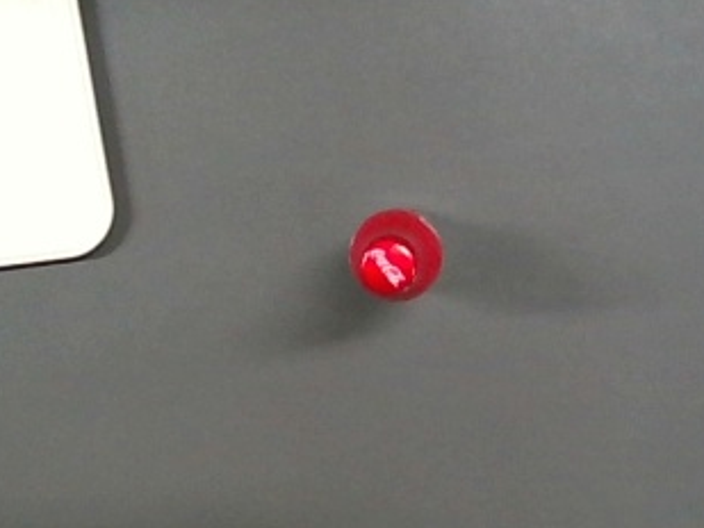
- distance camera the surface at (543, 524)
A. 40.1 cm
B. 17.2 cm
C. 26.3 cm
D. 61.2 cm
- D
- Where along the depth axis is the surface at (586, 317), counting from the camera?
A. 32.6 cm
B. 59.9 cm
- B
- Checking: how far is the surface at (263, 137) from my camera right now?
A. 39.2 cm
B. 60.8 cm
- B
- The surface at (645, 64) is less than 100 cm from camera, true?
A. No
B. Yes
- B
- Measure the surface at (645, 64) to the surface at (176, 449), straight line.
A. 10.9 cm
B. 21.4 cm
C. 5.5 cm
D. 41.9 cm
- D
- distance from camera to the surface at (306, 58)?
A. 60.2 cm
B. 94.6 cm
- A
